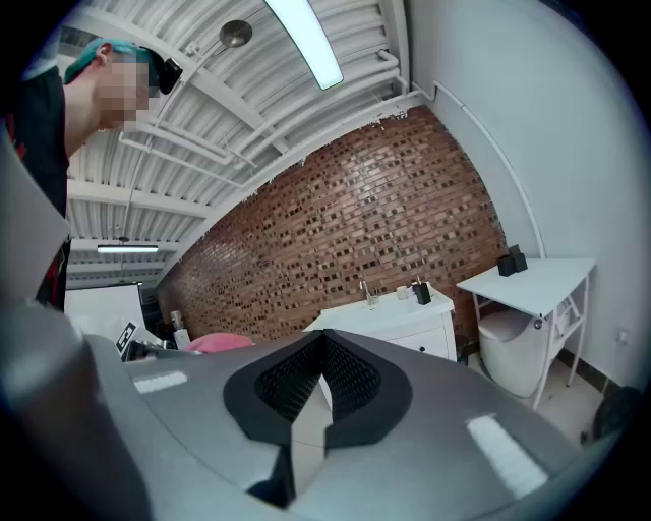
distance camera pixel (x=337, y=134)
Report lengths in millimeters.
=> 1438 mm.
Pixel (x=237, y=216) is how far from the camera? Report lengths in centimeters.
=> 204.4 cm.
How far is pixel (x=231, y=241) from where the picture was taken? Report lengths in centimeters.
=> 209.0 cm.
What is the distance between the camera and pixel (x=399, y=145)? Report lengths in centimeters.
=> 124.7 cm.
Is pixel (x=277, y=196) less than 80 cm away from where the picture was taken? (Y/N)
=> N.
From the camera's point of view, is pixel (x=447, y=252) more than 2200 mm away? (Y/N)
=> N.
